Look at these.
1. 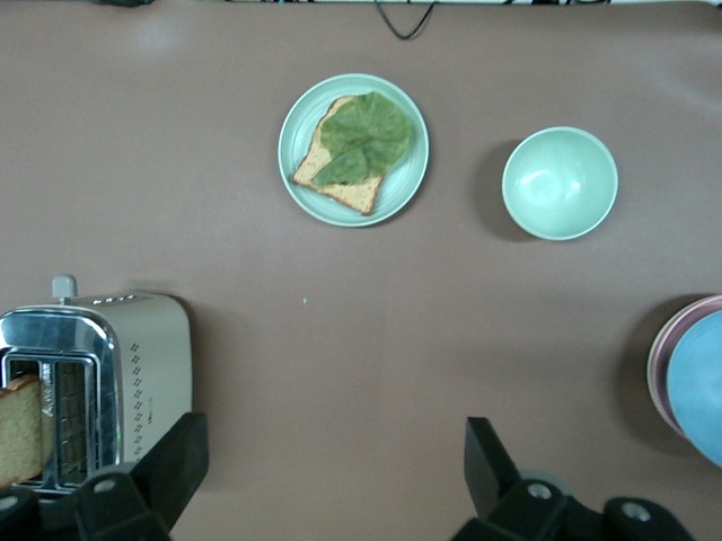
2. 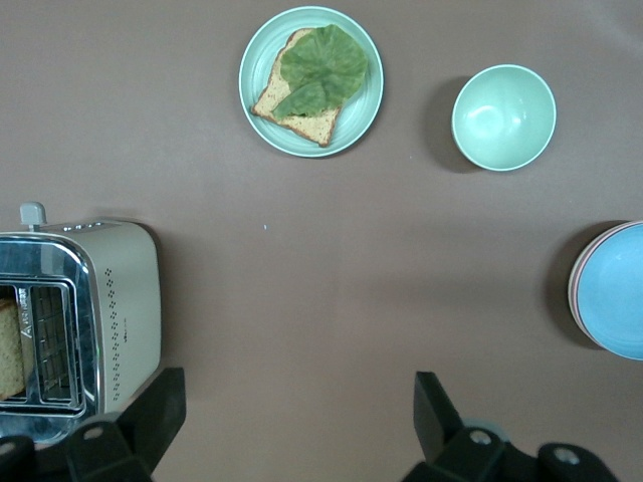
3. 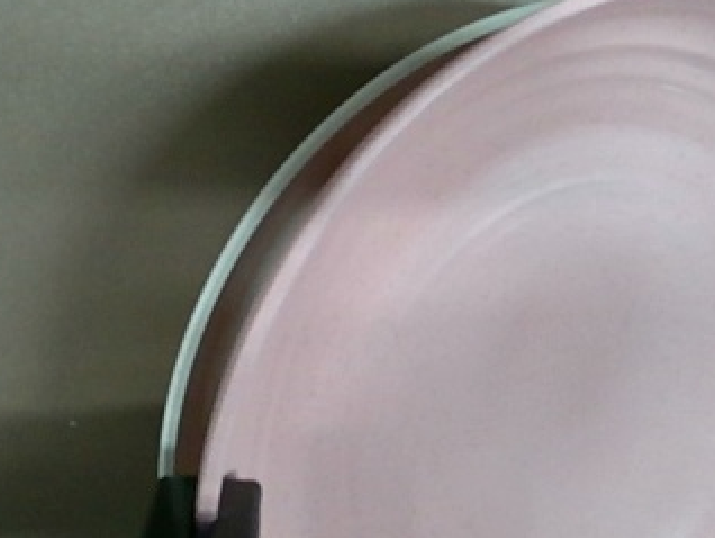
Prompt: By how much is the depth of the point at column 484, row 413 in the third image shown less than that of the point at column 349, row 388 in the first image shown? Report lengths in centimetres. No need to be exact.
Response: 41 centimeters

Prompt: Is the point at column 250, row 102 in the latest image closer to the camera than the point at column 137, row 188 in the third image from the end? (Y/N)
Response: Y

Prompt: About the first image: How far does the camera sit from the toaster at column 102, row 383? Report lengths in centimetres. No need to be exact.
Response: 46 centimeters

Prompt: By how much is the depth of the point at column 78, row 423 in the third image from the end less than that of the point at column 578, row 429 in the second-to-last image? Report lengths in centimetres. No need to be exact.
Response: 13 centimeters

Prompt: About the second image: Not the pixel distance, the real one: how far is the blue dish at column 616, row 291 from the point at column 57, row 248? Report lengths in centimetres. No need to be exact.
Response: 73 centimeters

